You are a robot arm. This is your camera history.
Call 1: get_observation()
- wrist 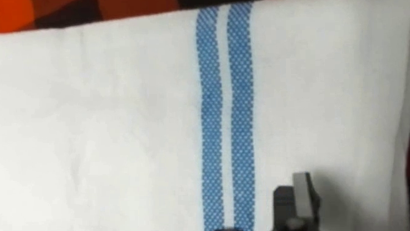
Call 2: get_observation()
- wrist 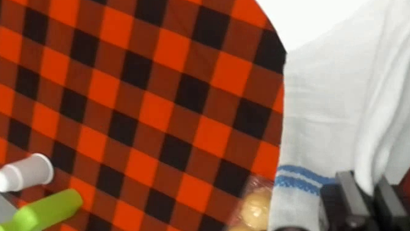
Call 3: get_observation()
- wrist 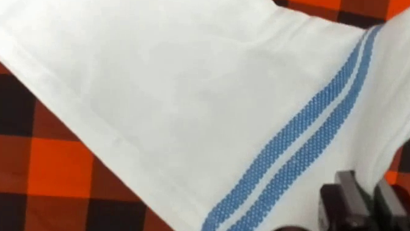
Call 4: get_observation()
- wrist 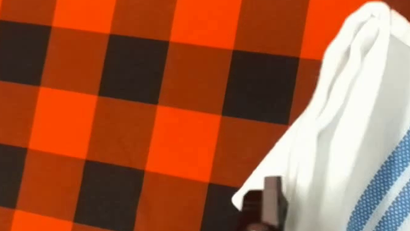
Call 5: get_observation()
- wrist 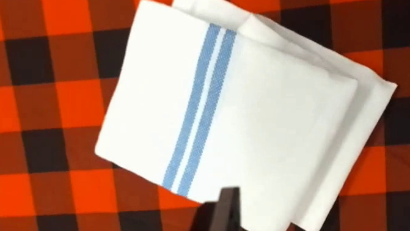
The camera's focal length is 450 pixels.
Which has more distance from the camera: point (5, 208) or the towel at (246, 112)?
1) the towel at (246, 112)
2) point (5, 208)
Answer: 2)
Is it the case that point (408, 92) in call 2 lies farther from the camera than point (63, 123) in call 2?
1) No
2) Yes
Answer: 1)
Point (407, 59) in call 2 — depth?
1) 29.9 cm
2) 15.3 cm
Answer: 2)
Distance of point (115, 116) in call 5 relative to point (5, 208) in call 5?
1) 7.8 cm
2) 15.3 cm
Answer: 2)
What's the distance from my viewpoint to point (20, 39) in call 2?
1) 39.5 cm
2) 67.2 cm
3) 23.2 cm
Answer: 2)
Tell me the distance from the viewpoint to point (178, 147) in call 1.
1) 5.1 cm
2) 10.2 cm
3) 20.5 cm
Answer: 3)
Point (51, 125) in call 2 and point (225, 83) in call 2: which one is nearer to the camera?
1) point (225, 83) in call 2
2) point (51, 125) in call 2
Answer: 1)
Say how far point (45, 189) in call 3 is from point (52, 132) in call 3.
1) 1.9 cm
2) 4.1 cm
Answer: 2)
